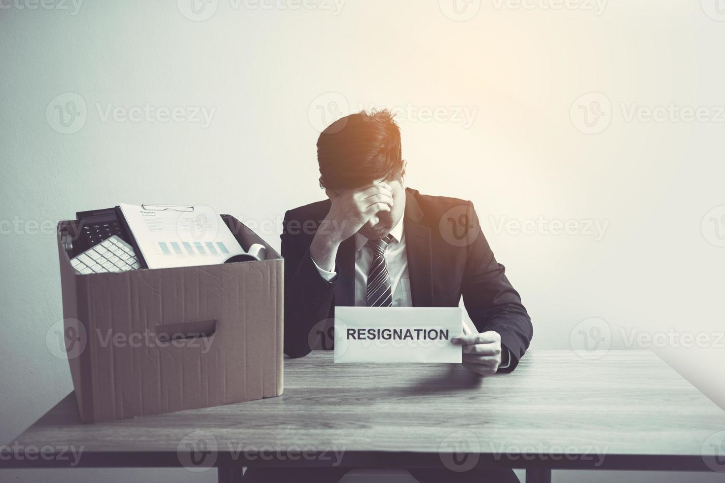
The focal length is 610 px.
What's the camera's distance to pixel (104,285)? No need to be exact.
About 91 cm.
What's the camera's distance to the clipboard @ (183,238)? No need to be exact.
About 106 cm.
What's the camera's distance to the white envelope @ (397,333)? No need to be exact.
About 107 cm.
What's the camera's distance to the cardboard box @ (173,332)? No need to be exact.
About 98 cm.
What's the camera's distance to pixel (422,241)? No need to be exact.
About 155 cm.
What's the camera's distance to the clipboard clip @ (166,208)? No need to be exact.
About 114 cm.
